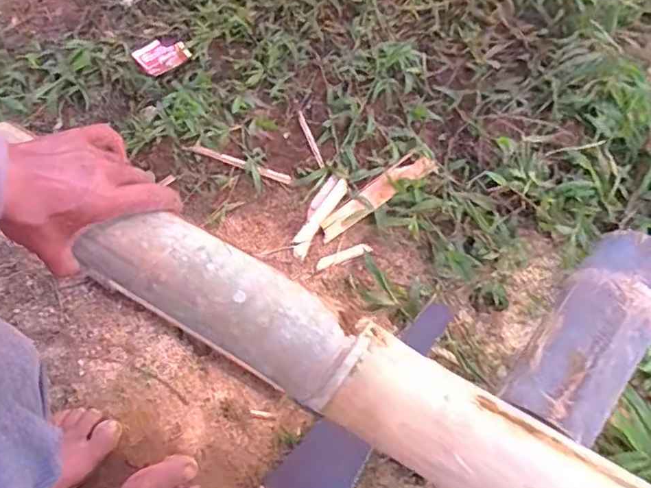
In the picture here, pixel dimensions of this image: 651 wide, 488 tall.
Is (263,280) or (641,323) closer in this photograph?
(263,280)

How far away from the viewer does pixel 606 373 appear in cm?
57.5

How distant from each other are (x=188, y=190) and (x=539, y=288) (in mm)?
540

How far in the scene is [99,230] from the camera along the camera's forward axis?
40.0cm

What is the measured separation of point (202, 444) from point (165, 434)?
1.97 inches

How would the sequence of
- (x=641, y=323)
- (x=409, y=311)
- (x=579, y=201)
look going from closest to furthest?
1. (x=641, y=323)
2. (x=409, y=311)
3. (x=579, y=201)

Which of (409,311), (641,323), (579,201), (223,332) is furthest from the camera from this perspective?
(579,201)

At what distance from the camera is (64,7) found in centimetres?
91.9

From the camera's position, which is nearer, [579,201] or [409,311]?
[409,311]

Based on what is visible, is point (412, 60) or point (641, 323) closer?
point (641, 323)

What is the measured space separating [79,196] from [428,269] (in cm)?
53.5

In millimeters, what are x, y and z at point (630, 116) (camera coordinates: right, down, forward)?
(473, -202, 895)

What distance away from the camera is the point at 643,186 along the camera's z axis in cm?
85.8

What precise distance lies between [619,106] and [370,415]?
0.756 m

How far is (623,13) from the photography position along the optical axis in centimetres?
101.7

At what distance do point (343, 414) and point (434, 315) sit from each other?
303 mm

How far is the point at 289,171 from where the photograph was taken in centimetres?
83.3

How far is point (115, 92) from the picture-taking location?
840mm

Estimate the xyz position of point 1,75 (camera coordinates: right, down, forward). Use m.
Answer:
(-0.545, -0.284, 0.794)

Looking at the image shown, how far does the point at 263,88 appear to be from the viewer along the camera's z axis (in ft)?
2.824

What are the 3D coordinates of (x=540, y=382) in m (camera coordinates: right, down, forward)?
(0.217, 0.142, 0.570)

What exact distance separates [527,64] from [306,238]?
0.500 m

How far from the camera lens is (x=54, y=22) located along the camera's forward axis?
89.7 cm
